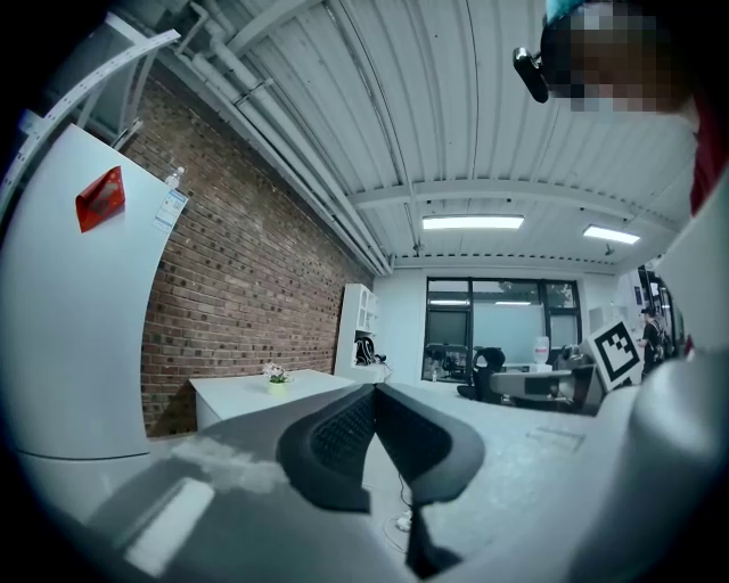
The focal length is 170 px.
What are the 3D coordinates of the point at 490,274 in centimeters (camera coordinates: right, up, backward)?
(244.7, 39.6, -302.3)

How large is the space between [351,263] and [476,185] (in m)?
2.026

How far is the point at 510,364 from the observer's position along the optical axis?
100.82 inches

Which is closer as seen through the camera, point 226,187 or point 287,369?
point 226,187

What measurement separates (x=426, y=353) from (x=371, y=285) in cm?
176.4

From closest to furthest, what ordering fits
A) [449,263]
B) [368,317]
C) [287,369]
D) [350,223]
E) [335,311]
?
1. [287,369]
2. [350,223]
3. [335,311]
4. [368,317]
5. [449,263]

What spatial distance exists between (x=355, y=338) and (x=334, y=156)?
227.0cm

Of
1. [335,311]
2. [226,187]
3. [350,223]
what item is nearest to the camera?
[226,187]

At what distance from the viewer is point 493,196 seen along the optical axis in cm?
141.5

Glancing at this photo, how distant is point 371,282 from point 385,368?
5.965 ft

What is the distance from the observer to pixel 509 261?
8.877 feet

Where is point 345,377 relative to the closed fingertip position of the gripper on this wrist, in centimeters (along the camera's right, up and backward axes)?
(-30.0, -101.1, -195.4)

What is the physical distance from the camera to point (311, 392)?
3.526 feet

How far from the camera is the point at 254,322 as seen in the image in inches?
47.50

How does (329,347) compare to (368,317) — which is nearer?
(329,347)

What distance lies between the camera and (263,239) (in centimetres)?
126.3

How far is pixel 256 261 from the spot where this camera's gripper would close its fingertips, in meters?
1.466

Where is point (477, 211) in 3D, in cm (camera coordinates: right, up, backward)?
(143.9, 110.2, -191.1)

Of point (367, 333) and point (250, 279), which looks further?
point (367, 333)

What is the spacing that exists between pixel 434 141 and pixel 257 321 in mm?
2199

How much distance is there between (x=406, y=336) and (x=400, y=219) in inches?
80.13

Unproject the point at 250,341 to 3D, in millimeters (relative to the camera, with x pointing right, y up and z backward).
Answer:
(-923, -363, -1160)

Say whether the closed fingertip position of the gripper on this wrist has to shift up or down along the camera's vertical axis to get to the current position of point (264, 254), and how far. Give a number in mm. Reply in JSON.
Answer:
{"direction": "up", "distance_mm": 389}

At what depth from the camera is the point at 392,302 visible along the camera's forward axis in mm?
3363

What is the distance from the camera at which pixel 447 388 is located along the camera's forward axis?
105.38 inches

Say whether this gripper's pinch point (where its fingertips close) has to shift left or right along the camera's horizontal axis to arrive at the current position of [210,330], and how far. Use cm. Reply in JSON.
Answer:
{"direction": "left", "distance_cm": 104.2}

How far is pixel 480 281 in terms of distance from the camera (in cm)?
317.2
